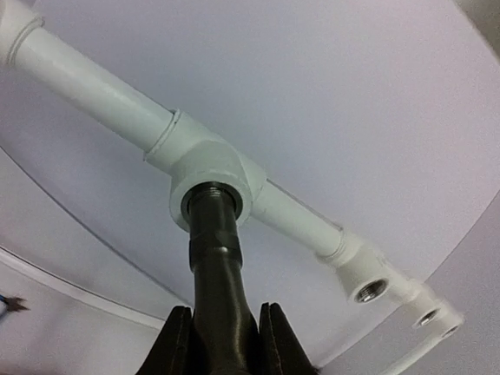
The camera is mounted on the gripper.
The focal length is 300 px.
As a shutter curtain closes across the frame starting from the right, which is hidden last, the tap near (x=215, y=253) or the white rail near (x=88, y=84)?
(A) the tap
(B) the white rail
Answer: (B)
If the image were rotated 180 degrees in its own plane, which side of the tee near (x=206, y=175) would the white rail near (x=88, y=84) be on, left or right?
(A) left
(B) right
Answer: (B)
